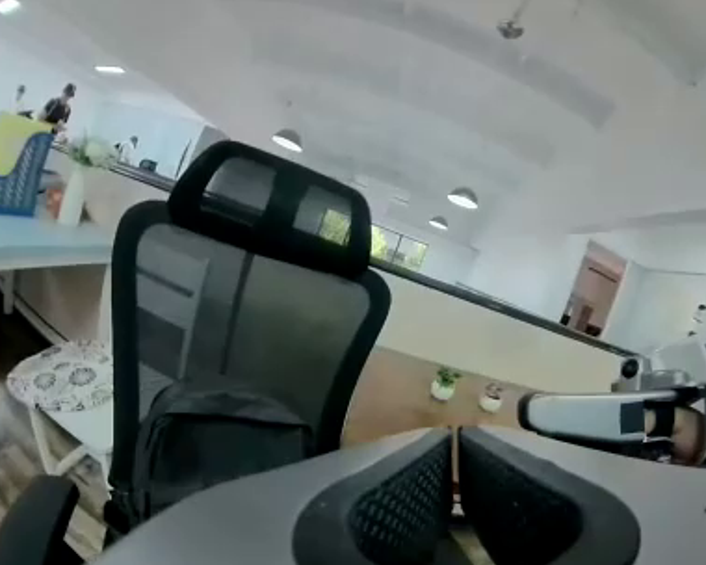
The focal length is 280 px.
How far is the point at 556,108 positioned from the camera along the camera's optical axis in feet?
8.453

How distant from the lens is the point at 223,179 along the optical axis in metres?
0.481

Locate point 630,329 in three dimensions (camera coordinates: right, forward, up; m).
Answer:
(4.027, 2.764, -0.716)

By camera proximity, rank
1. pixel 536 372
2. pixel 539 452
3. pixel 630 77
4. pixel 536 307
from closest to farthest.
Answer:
1. pixel 539 452
2. pixel 536 372
3. pixel 630 77
4. pixel 536 307

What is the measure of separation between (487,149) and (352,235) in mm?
4415

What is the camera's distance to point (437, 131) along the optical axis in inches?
158.89

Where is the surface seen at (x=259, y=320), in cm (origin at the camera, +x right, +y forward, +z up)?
(-18.3, 56.0, -7.2)

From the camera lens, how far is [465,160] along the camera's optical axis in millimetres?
4370

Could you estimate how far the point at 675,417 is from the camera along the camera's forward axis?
88 millimetres

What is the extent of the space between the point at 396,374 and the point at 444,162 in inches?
189.12

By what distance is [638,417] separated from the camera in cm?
9.5

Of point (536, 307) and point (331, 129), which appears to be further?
point (331, 129)

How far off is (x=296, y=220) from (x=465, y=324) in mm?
706

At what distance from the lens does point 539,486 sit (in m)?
0.050

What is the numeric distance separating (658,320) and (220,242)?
15.511 feet

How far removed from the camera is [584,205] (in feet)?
8.392

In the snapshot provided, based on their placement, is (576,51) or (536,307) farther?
(536,307)
